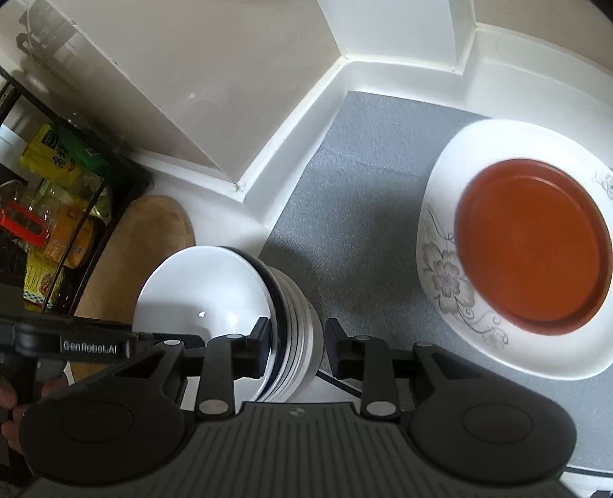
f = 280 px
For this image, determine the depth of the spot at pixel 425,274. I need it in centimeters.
Its depth is about 17.8 cm.

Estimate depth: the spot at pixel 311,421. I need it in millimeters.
I'd estimate 52 mm.

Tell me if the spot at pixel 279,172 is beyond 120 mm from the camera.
Yes

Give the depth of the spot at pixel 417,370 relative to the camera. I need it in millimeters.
I'd estimate 77 mm.

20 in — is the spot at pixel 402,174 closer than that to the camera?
Yes

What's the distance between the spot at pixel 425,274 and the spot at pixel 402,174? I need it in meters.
That's roughly 0.118 m.

